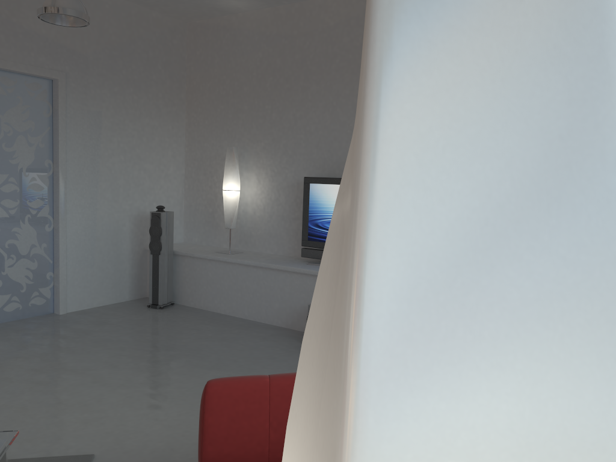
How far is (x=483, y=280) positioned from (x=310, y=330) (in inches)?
7.0

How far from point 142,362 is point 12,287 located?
1987 mm

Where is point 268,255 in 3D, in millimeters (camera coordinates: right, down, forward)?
(-454, 288, 6145)

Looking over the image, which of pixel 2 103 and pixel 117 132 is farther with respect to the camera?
pixel 117 132

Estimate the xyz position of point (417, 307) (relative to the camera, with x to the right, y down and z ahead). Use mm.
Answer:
(58, 40, 283)

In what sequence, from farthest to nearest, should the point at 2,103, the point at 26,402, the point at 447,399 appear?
the point at 2,103 → the point at 26,402 → the point at 447,399

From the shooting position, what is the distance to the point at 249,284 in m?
5.77

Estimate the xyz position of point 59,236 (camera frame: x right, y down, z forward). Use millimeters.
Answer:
(-2621, 54, 5635)

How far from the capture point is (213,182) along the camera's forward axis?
678 centimetres

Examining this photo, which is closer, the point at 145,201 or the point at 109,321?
the point at 109,321

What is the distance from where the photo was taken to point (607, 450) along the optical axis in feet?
0.95

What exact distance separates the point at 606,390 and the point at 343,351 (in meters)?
0.14

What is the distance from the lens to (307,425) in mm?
378

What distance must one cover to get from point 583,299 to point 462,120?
0.12m

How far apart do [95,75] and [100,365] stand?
3281mm

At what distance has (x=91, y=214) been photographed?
5953 mm

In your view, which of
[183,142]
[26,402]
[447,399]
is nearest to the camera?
[447,399]

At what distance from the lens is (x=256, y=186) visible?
641 centimetres

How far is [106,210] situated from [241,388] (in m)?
4.51

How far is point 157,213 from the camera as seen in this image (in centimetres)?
602

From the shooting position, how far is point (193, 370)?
4.21 meters

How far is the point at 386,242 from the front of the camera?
286 millimetres

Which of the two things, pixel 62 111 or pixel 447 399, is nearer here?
pixel 447 399
